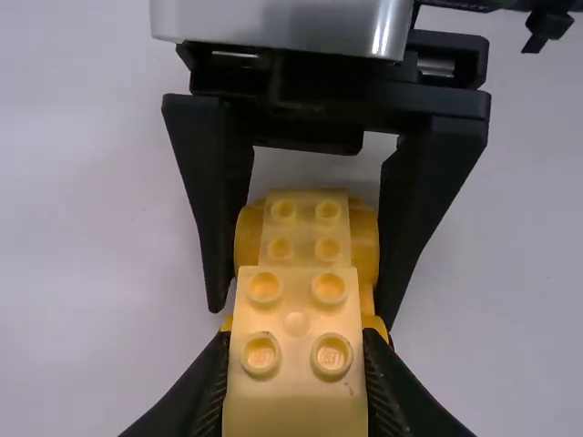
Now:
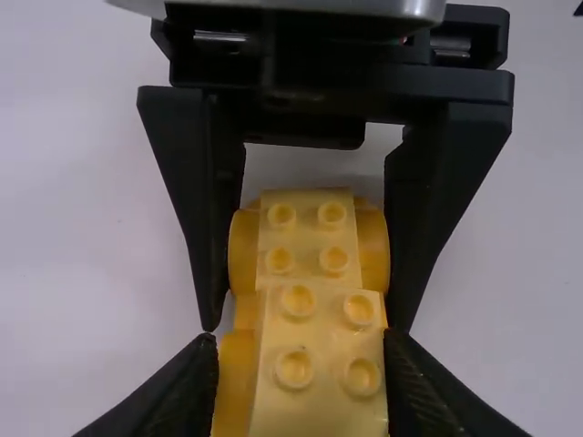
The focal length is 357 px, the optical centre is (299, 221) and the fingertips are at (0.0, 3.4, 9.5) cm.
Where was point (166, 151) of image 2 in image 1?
[185, 152]
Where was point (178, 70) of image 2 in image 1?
[198, 80]
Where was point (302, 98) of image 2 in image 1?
[305, 109]
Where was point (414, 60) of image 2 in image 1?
[403, 79]
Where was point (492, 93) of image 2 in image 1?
[470, 110]
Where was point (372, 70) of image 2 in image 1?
[371, 85]
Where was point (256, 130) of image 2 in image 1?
[265, 135]
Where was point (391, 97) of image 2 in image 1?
[383, 110]
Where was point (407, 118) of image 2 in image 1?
[400, 129]
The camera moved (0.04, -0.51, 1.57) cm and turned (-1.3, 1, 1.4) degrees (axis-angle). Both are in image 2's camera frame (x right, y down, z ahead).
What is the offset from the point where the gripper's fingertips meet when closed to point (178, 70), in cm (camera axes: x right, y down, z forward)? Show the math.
Same point in image 1: (198, 80)
Lens distortion: small
With the camera's turn undone = (198, 80) rotated by (1.3, -1, -1.4) degrees = (187, 72)
Parallax in x = 187 - 178 = 9 px, too small to triangulate
Depth: about 9.7 cm
Right of the camera = (x - centre x) * depth / focal length = (178 - 299) * 9.7 / 357 = -3.3 cm
Down from the camera = (y - centre y) * depth / focal length = (70 - 221) * 9.7 / 357 = -4.1 cm
From the fingertips = (right, down, depth) - fingertips = (-3.3, -4.1, 9.7) - (0.0, 3.4, 9.5) = (-3.3, -7.5, 0.2) cm
Between the fingers? no
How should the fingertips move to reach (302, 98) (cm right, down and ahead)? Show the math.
Same point in image 1: (305, 109)
Lens distortion: small
With the camera's turn undone = (305, 109) rotated by (1.3, -1, -1.4) degrees = (296, 100)
Parallax in x = 296 - 302 = -6 px, too small to triangulate
Depth: about 9.8 cm
Right of the camera = (x - centre x) * depth / focal length = (302 - 299) * 9.8 / 357 = 0.1 cm
Down from the camera = (y - centre y) * depth / focal length = (98 - 221) * 9.8 / 357 = -3.4 cm
From the fingertips = (right, down, depth) - fingertips = (0.1, -3.4, 9.8) - (0.0, 3.4, 9.5) = (0.1, -6.8, 0.3) cm
Between the fingers? no
